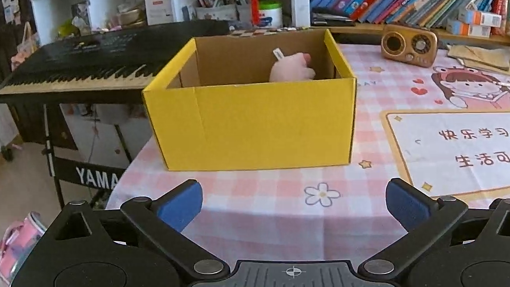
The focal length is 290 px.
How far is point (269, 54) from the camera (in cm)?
49.0
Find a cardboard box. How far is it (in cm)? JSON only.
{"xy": [215, 114], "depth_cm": 30.9}
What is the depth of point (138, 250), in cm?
6.1
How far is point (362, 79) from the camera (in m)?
0.577
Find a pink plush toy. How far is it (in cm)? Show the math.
Position in the image: (290, 68)
Edge pixels: (271, 69), (308, 66)
Span in the image = sqrt((308 - 271)^2 + (69 - 66)^2) = 37 px
Real span: about 5.8 cm
Distance = focal length * real span / span in the image = 290 * 5.8 / 37 = 45.5 cm
